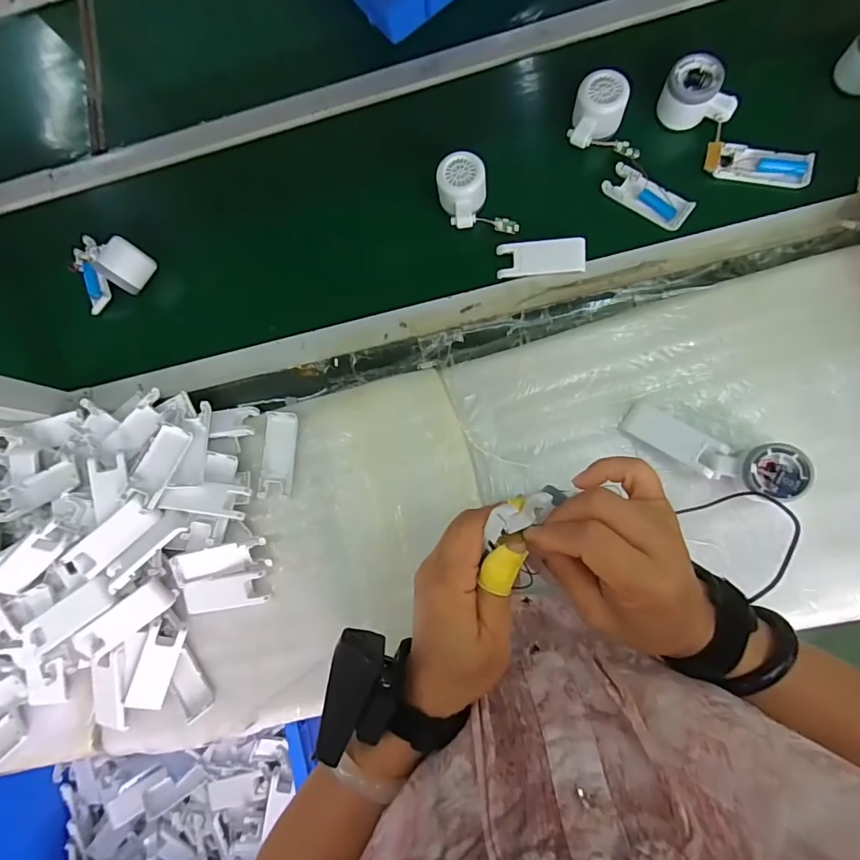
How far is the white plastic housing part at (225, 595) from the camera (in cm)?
55.4
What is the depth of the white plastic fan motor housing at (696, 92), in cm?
56.7
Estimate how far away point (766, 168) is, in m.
0.551
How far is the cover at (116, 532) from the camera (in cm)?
52.8
